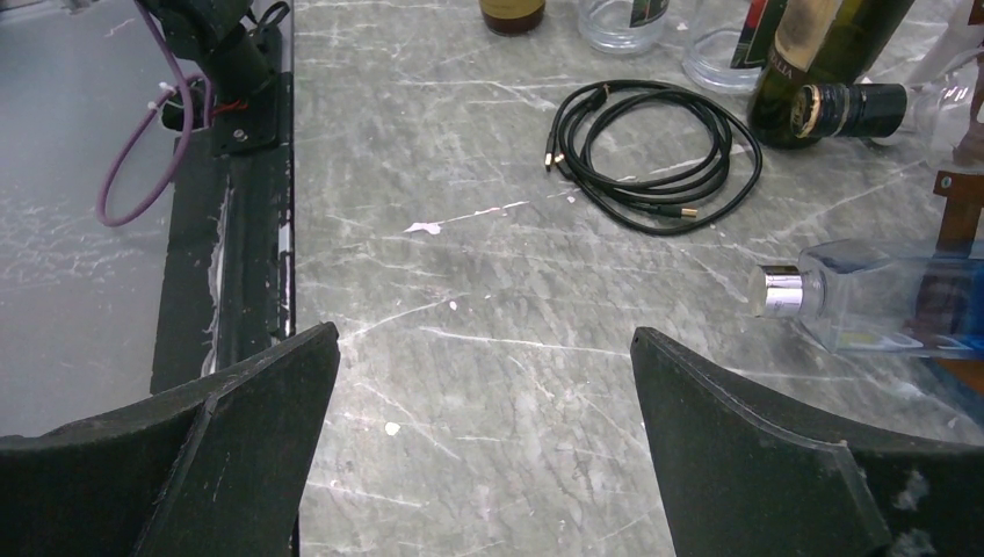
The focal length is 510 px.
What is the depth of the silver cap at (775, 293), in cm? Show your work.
Real size ≈ 3.1 cm
Opposite edges: (775, 266), (775, 317)
Size in pixels = 317 - 266 = 51 px
Depth = focal length × real size / size in pixels = 510 × 3.1 / 51 = 31.0 cm
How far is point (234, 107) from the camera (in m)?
0.540
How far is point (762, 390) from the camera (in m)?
0.095
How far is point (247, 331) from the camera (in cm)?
42.2
